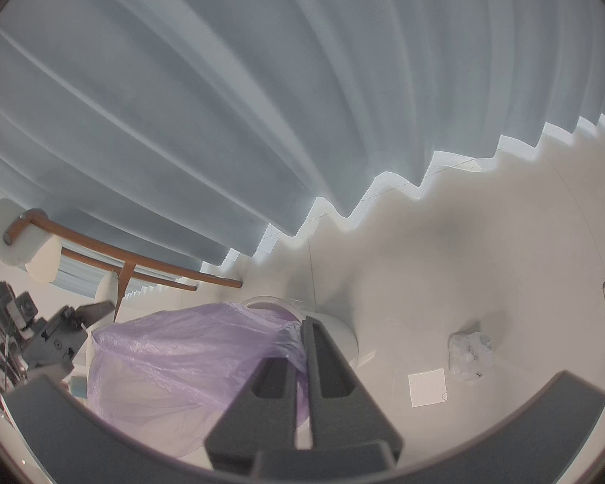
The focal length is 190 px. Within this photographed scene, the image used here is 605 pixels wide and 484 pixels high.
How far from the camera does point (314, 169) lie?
1.153ft

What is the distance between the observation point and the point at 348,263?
50.8 centimetres

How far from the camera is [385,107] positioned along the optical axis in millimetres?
290

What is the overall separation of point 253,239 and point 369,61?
58.2 cm

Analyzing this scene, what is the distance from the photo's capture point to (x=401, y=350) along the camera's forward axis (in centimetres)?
36.4

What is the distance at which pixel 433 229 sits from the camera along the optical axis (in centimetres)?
41.0

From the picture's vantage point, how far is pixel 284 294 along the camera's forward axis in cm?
57.9

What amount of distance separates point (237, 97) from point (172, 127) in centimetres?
13.0

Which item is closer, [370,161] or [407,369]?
[407,369]

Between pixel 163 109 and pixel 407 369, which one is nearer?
pixel 163 109

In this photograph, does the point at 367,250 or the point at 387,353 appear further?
the point at 367,250

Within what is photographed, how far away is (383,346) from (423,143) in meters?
0.470

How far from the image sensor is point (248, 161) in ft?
1.255

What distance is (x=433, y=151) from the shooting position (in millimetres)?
420

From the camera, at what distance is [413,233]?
0.437 metres

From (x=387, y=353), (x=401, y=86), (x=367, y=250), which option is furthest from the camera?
(x=367, y=250)

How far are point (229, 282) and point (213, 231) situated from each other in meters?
0.223

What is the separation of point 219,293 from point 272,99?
73.4cm

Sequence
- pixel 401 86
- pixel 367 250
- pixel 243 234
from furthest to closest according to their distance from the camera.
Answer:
pixel 243 234
pixel 367 250
pixel 401 86

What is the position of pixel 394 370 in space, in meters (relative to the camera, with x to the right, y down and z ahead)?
(0.206, 0.294, 0.354)

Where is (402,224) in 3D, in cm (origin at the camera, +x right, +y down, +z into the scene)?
(26.4, -4.5, 46.1)

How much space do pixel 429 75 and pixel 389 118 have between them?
121 mm

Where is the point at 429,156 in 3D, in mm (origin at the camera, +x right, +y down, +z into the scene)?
(330, -217, 401)
